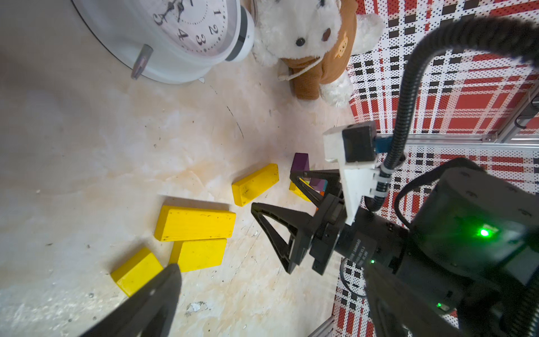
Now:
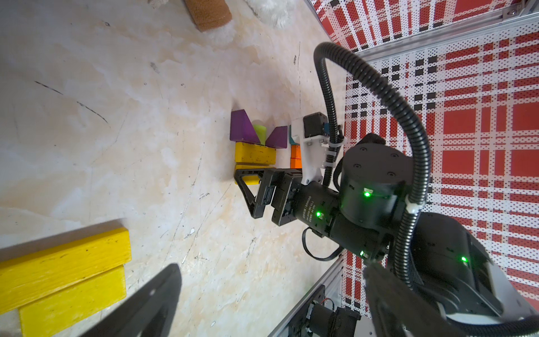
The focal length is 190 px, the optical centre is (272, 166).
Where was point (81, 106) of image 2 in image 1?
[237, 126]
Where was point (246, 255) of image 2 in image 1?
[277, 273]
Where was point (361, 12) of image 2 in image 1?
[381, 108]
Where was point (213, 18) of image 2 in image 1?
[311, 94]
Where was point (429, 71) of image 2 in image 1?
[427, 163]
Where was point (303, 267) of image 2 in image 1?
[306, 309]
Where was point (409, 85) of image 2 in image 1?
[411, 170]
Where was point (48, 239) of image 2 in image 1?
[196, 202]
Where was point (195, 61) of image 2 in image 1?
[287, 114]
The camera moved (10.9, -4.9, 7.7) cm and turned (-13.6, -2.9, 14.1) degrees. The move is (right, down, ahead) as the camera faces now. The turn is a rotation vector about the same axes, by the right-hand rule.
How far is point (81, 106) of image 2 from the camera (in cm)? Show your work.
Same point in image 1: (237, 126)
Lens distortion: small
Without the rotation = (237, 126) rotated by (13.6, 2.9, -14.1) degrees = (229, 86)
Shift in x = 229 - 81 = 148 px
Pixels from centre = 229 - 272 = -43 px
Depth = (focal length * move right - pixels from centre * move ahead) / shift = (190 * 10.9 - (-43) * 7.7) / 148 = (2071 - (-331.1)) / 148 = 2402.1 / 148 = 16.2 cm
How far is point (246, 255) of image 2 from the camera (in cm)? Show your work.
Same point in image 1: (277, 273)
Lens distortion: small, but non-square pixels can throw off triangulation
Depth: about 32.5 cm
